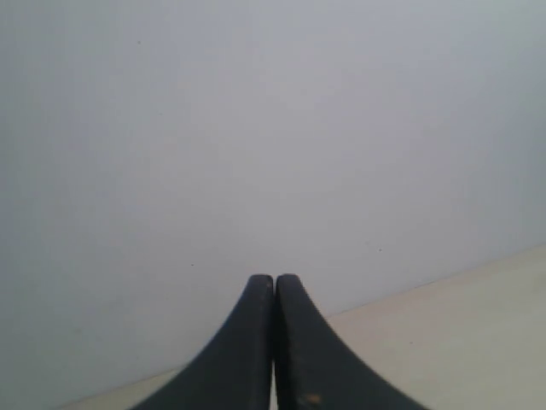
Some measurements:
Query: Find the plain grey wall and give the pixel. If it isn't there, say "unknown".
Result: (257, 128)
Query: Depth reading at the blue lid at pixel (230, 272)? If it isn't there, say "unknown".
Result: unknown
Query: Please compute the straight-line distance between the spot at (289, 270) and the spot at (539, 42).
Result: 47.1 cm
